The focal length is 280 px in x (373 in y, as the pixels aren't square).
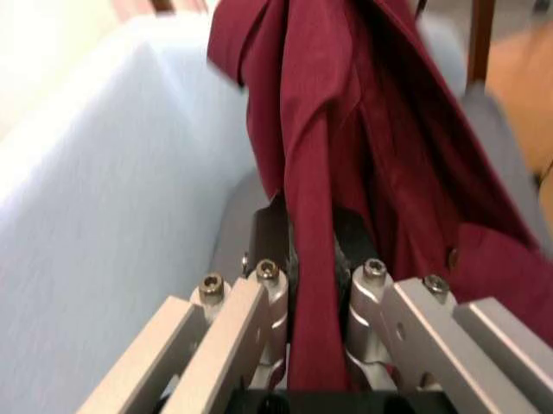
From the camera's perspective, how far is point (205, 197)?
690 millimetres

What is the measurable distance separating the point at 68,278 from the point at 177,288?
20.6 cm

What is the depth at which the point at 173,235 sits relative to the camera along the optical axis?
0.583 metres

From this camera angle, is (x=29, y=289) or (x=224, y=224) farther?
(x=224, y=224)

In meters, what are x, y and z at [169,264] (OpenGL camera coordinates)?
(-0.208, -0.083, -0.564)

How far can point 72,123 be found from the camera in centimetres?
44.6

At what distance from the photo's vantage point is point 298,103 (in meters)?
0.122

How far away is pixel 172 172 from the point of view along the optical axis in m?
0.604

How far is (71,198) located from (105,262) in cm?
8.9

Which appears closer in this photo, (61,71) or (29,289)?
(29,289)

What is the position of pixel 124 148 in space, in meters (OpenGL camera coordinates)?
(-0.270, 0.083, -0.510)

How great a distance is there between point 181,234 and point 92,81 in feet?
0.875

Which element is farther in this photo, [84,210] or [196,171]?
[196,171]

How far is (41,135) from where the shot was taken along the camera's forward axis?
0.417 metres

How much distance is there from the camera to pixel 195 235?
642 mm

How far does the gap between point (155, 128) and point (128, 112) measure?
58 millimetres

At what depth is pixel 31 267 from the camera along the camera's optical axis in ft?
1.179

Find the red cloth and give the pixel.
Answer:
(346, 146)
